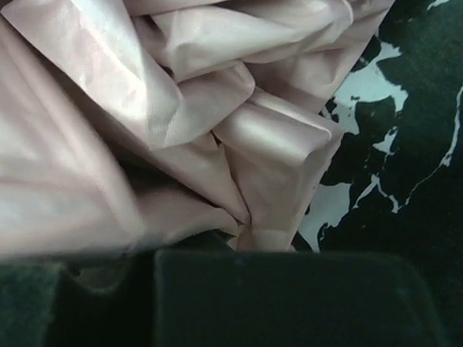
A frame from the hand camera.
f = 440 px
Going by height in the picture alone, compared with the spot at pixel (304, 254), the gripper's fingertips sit higher.
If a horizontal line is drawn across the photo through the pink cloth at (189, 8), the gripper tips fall below it.
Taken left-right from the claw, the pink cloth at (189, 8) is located 0.3 inches right.
